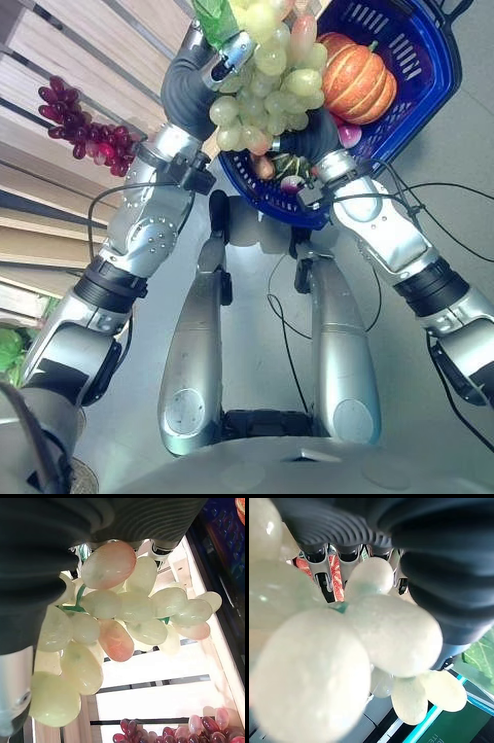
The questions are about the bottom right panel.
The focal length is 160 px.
Estimate the distance between the camera and the spot at pixel (373,592).

approx. 87 mm

which of the spot at pixel (375,671) and the spot at pixel (446,707) does the camera see from farther away

the spot at pixel (446,707)

How far is the spot at pixel (340,558) from where the picture was taken?

approx. 125 mm

What's the distance from my viewpoint to the spot at pixel (364,536)?

approx. 79 mm

Work out how far the spot at pixel (405,689) is from the camera's viewpoint.

approx. 105 mm

